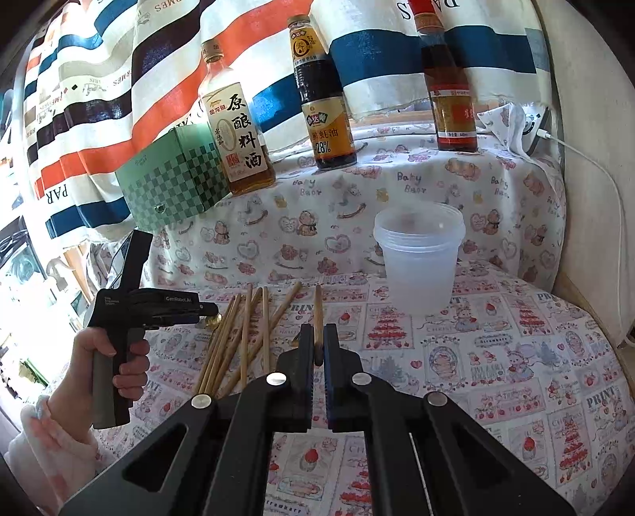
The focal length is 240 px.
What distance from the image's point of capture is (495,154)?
0.24 m

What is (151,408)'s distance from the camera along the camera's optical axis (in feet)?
0.67

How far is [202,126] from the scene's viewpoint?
0.989 ft

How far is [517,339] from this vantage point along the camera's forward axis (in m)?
0.18

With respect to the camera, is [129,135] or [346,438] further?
[129,135]

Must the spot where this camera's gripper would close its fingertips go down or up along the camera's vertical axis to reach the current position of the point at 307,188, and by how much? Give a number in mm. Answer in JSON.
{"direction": "up", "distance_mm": 138}

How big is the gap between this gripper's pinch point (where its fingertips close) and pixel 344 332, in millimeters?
143

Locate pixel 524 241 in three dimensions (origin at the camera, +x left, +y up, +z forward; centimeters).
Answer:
(-31.6, 4.0, 27.0)

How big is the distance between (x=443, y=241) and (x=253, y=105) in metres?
0.31

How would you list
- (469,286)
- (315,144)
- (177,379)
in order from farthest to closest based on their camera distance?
(315,144) → (469,286) → (177,379)

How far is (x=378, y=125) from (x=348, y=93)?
0.14 metres

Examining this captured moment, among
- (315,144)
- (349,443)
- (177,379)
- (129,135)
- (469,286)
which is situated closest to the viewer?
(349,443)

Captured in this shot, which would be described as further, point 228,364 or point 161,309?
point 228,364

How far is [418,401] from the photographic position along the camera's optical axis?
2.56 inches

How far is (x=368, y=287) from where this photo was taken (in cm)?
32.2

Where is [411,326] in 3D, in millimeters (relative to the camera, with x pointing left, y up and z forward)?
(-101, -63, 245)

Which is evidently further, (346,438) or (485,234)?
(485,234)

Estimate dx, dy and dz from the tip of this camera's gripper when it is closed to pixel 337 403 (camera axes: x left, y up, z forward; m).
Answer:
(-0.005, -0.006, -0.061)

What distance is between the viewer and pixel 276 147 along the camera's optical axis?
0.36 m

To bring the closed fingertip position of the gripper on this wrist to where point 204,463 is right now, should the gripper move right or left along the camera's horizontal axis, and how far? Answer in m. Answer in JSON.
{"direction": "left", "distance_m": 0.031}

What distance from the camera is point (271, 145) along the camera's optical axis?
356mm

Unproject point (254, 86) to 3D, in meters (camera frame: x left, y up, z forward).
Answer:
(0.096, 0.275, 0.286)

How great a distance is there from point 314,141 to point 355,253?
0.17 m

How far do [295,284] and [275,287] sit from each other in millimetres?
35

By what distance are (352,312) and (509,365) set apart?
0.19 metres

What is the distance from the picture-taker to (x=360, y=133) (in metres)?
0.36

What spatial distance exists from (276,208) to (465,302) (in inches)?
10.71
